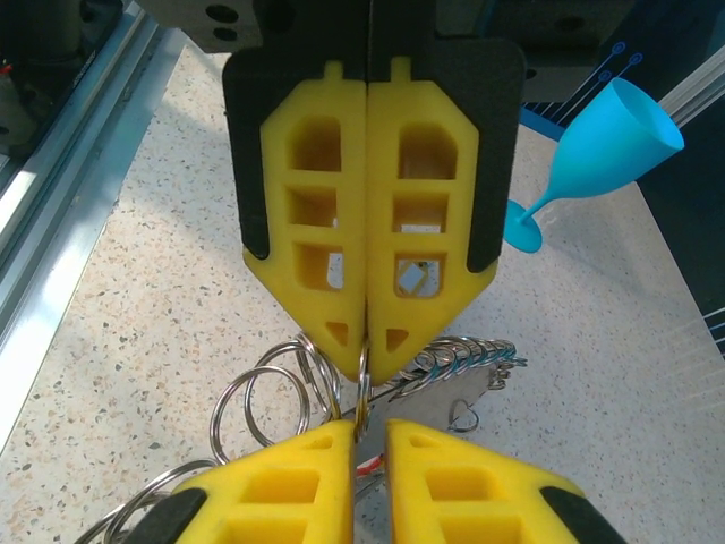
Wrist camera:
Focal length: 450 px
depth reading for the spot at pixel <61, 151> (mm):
298
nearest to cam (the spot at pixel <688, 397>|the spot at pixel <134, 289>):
spot at pixel <134, 289>
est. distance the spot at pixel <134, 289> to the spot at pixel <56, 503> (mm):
117
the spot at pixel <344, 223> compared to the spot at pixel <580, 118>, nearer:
spot at pixel <344, 223>
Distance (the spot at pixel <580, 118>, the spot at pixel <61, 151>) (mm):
415
